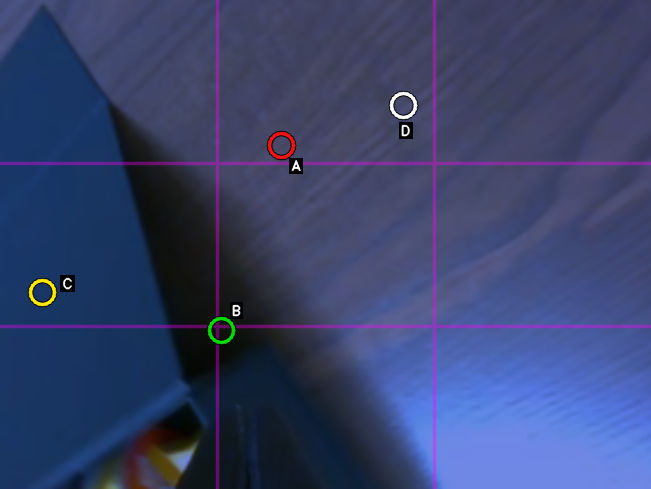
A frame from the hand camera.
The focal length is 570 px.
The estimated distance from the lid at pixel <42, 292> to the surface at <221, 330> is 10.3cm.
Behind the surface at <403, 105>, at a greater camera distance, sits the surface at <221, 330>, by 4.2cm.
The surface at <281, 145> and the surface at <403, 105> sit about 6.3cm from each other.
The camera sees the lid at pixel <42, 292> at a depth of 30.2cm.
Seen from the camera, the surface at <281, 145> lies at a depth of 29.0cm.
